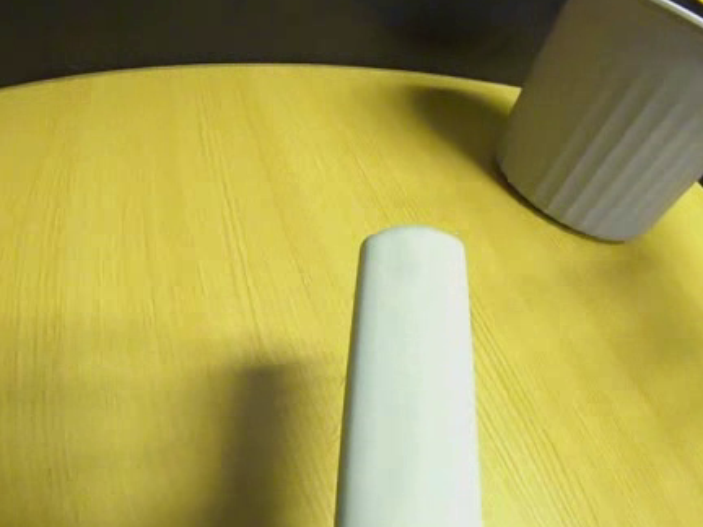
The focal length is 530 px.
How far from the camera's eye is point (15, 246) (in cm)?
27.3

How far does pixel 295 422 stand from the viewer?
229 mm

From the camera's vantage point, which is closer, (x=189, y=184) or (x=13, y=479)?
(x=13, y=479)

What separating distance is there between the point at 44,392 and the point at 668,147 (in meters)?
0.420

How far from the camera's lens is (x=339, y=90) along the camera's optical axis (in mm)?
488

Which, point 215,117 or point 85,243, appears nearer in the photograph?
point 85,243

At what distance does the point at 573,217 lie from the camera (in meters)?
0.390

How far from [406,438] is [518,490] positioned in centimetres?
15.5

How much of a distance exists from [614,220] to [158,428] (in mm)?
364

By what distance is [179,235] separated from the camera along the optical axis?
30.2 centimetres

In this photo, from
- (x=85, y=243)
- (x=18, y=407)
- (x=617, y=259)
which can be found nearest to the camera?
(x=18, y=407)

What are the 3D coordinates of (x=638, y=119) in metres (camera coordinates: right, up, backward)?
(0.194, 0.125, -0.314)

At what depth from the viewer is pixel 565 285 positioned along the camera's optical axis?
347 millimetres

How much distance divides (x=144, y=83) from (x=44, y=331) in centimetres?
30.6

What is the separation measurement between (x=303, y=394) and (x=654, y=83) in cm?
31.4

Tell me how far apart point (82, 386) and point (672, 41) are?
1.330 feet

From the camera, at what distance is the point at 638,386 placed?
11.51 inches

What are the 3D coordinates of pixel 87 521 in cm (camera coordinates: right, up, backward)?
(-11.6, -11.5, -17.3)

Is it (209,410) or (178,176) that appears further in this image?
(178,176)

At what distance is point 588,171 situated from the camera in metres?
0.361

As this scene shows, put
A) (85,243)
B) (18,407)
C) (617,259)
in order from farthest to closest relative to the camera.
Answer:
(617,259)
(85,243)
(18,407)

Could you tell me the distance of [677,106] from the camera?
0.960 feet

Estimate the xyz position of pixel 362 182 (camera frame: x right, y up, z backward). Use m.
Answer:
(0.007, 0.067, -0.378)
